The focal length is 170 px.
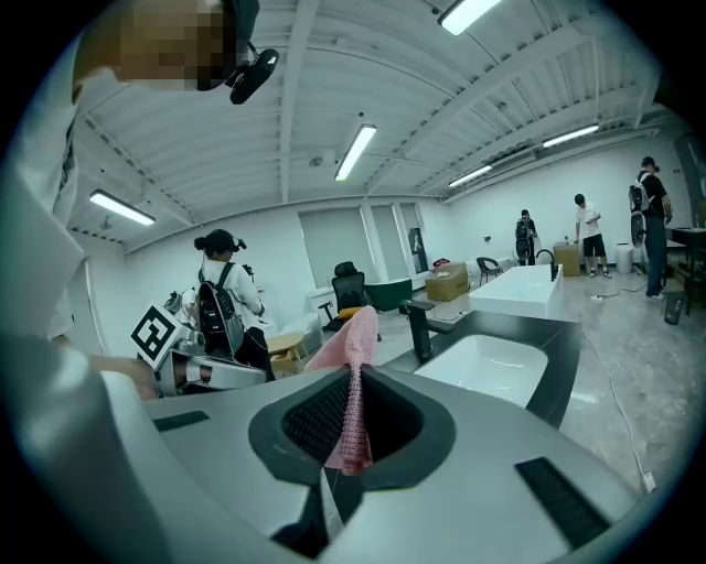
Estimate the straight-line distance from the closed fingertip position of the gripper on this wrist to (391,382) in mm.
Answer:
36

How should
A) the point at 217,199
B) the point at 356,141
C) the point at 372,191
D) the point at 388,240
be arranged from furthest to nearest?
1. the point at 388,240
2. the point at 372,191
3. the point at 217,199
4. the point at 356,141

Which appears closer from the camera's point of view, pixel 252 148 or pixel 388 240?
pixel 252 148

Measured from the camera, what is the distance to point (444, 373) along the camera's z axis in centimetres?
40.7

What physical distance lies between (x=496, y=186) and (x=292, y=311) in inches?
216.51

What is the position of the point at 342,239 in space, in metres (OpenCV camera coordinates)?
(-0.340, -0.980, 3.686)

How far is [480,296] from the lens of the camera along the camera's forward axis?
132.3cm

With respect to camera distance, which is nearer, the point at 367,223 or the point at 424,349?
the point at 424,349

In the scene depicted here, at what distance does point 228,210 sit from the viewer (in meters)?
2.522

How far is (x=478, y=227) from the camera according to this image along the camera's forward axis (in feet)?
12.546

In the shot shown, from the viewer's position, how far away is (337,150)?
2119 mm

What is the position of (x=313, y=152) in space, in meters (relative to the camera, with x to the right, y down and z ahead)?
(-0.625, -1.869, 1.979)

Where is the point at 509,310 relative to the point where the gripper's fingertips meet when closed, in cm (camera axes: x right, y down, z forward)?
(124.6, 17.2, 96.2)

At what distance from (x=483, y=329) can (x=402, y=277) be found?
12.598 feet

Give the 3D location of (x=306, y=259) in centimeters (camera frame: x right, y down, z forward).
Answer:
(-104.4, -47.3, 326.9)

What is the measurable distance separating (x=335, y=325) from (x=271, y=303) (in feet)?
5.296

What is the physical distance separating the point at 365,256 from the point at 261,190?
8.492 ft

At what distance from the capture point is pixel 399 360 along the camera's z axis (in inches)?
20.34

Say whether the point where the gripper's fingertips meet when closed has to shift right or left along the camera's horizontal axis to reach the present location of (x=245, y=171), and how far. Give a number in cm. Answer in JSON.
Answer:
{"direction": "left", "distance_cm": 164.7}

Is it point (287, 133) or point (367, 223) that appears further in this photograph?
point (367, 223)

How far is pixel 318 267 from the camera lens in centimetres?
343.1

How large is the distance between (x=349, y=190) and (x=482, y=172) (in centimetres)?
310.4

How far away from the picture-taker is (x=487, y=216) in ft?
11.491

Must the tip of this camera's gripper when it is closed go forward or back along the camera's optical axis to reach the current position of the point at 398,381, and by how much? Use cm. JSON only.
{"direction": "back", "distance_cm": 2.6}

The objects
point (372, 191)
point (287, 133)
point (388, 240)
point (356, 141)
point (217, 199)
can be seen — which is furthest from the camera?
point (388, 240)

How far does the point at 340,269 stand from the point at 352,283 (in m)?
0.290

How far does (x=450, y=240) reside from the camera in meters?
4.587
